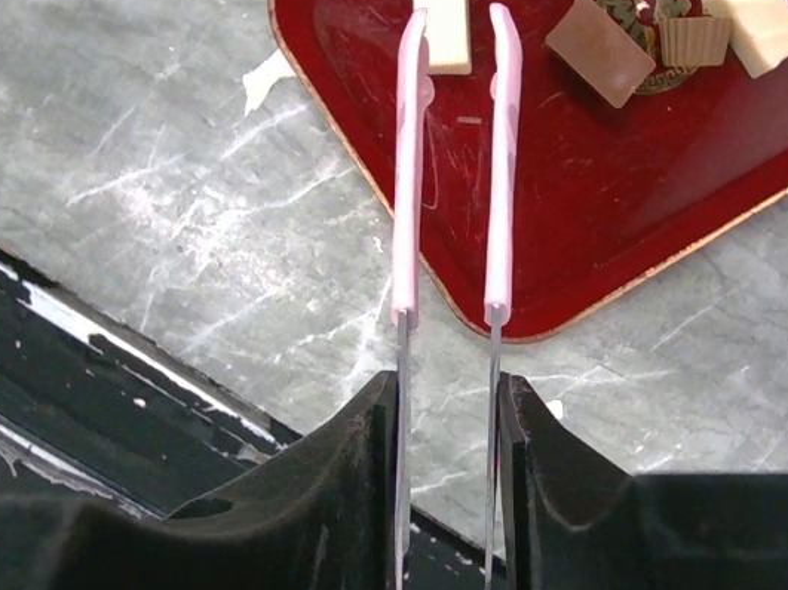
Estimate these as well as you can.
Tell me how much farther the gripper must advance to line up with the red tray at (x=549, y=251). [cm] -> 10.4cm
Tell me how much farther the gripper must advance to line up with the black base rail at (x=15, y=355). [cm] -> 7.5cm
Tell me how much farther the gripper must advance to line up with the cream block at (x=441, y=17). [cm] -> 14.1cm
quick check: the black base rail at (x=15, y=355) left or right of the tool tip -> Left
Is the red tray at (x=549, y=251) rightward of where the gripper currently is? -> Yes
